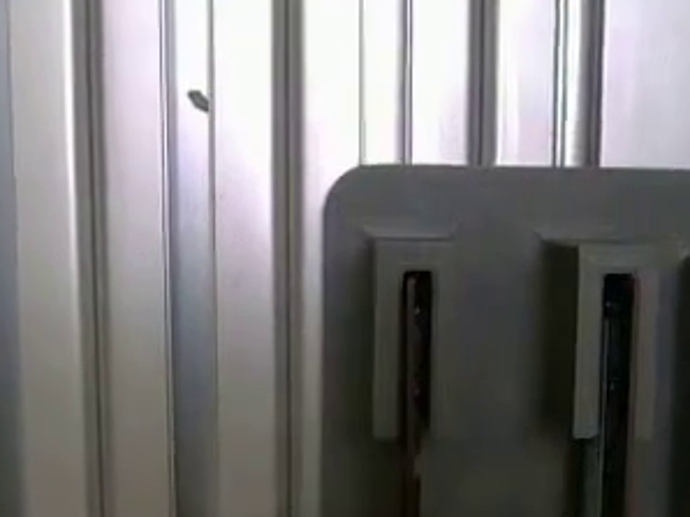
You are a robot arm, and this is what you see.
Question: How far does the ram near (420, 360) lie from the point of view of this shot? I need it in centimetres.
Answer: Roughly 16.5cm from the viewpoint.

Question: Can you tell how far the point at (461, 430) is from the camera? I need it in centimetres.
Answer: The camera is 18.2cm from the point at (461, 430).

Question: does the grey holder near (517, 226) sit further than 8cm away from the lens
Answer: yes

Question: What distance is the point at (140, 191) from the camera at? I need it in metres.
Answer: It's about 0.188m away.

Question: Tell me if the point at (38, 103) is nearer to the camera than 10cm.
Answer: no

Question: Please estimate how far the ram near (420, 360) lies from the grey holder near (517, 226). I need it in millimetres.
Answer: Best guess: 36mm.

